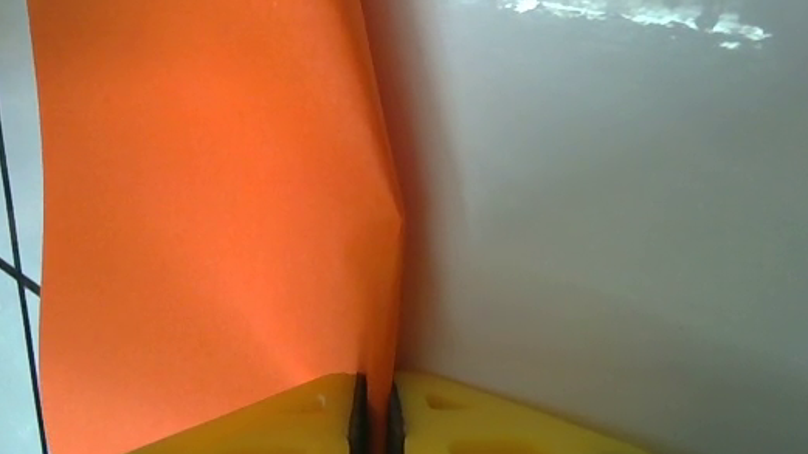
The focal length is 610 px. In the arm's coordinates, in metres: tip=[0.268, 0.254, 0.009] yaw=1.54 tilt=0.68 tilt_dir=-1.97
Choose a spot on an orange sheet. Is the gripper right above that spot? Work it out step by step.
Orange sheet: pixel (222, 209)
Going straight down, the gripper lands at: (379, 402)
Offset right in the picture ≈ -0.030 m
Offset up in the picture ≈ 0.027 m
Picture right, in the arm's axes = (cos(yaw), sin(yaw)) = (cos(1.54), sin(1.54)) = (0.031, 1.000)
Picture up, in the arm's axes = (-sin(yaw), cos(yaw)) = (-1.000, 0.031)
Move = offset right × picture right + offset up × picture up = -0.030 × (0.031, 1.000) + 0.027 × (-1.000, 0.031) = (-0.028, -0.029) m
Target = tip + move = (0.268, 0.254) + (-0.028, -0.029) = (0.240, 0.225) m
Length of the move = √((-0.028)² + (-0.029)²) = 0.040 m
Lined up (within 0.02 m)? 0.040 ≥ 0.02, so no
